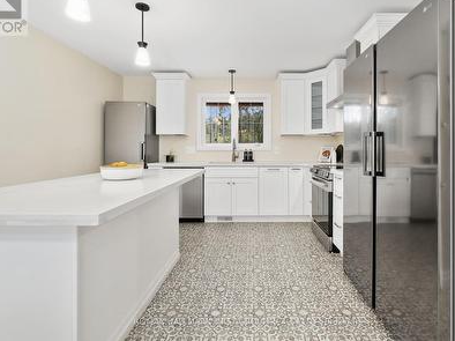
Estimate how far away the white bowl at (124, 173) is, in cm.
186.8
